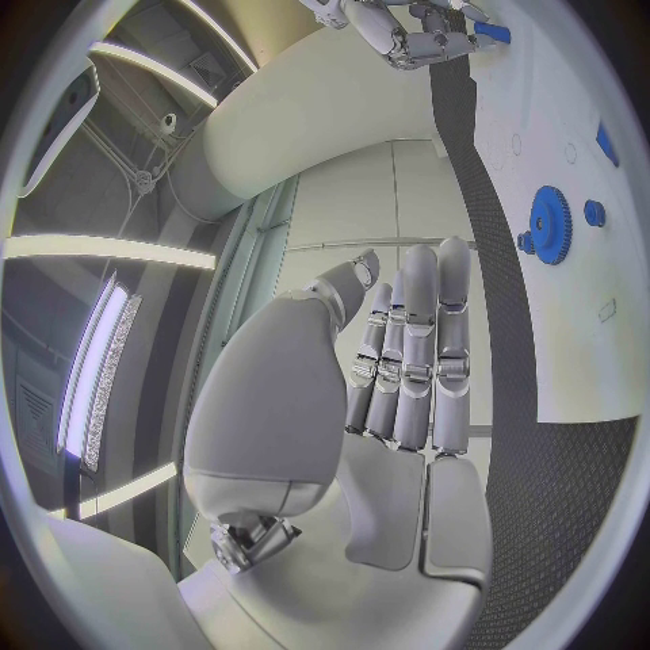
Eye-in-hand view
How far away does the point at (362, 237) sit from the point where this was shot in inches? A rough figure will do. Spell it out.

forty-six inches

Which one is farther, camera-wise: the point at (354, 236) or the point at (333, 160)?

the point at (333, 160)

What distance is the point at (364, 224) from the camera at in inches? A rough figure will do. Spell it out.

forty-six inches

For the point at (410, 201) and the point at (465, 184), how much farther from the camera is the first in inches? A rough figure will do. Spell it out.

thirty inches

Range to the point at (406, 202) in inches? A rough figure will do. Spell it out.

forty-two inches

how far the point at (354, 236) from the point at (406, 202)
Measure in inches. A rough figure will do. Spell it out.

sixteen inches

